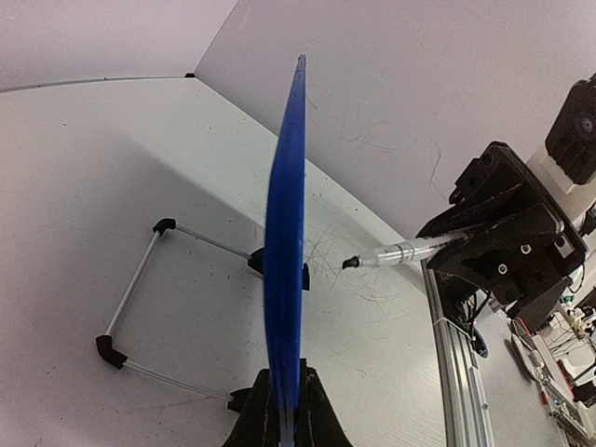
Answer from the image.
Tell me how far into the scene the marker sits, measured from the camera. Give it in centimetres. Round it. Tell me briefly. The camera is separated from the marker by 13 centimetres.
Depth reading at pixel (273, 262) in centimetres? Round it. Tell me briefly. Pixel (273, 262) lies at roughly 6 centimetres from the camera.
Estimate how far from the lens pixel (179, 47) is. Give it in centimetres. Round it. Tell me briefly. Measured from the camera, pixel (179, 47) is 62 centimetres away.
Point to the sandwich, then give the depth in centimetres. There isn't a sandwich in this view.
